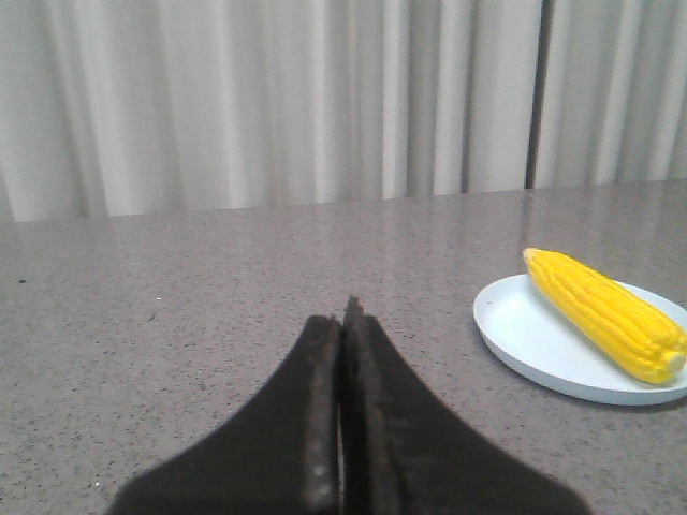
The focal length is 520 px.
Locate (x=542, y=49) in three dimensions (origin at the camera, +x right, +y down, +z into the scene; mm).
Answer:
(304, -282, 813)

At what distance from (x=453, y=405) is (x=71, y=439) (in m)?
0.26

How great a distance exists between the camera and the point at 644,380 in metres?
0.38

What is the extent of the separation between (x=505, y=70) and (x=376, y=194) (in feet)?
0.90

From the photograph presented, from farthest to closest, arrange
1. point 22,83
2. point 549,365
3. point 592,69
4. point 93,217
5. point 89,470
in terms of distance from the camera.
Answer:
point 592,69 → point 93,217 → point 22,83 → point 549,365 → point 89,470

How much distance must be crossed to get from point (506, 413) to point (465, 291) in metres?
0.18

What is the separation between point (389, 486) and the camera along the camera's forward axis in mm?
65

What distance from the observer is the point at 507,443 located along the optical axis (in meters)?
0.35

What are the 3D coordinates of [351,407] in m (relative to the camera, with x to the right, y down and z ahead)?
(0.001, 0.033, 0.099)

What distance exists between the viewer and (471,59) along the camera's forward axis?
809mm

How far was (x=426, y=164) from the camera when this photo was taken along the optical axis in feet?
2.81

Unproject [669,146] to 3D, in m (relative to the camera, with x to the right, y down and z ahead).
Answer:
(0.550, -0.148, 0.899)

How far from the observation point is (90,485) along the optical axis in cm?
31.6

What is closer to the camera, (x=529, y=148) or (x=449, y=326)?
(x=449, y=326)

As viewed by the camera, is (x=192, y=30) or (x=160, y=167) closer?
(x=192, y=30)

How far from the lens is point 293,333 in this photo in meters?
0.47

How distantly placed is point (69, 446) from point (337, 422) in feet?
1.08

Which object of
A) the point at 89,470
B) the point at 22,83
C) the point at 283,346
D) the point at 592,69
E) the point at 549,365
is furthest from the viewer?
the point at 592,69

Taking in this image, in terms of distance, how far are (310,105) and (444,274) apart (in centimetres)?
35.3

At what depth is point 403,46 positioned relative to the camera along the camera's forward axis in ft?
2.52

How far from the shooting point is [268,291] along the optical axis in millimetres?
546

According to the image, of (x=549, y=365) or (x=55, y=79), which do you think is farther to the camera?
(x=55, y=79)

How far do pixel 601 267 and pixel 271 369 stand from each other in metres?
0.39
